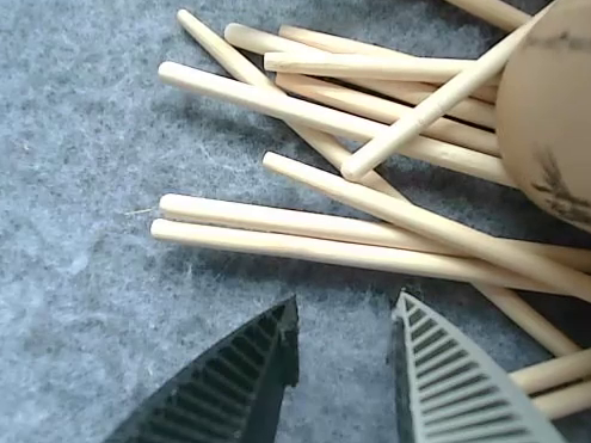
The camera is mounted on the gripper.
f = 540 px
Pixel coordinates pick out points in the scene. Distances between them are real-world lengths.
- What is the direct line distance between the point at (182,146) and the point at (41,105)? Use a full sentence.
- A string stretched from the point at (182,146) to the point at (41,105) would measure 4.0 centimetres.
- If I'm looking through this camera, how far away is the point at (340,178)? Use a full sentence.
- From where the picture was taken, the point at (340,178) is about 12.9 centimetres away.
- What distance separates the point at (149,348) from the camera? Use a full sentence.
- Relative to the camera, the point at (149,348) sits at a depth of 13.7 centimetres.
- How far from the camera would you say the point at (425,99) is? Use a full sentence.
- The camera sees the point at (425,99) at a depth of 12.8 centimetres.
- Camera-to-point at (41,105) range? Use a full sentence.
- The camera sees the point at (41,105) at a depth of 14.8 centimetres.
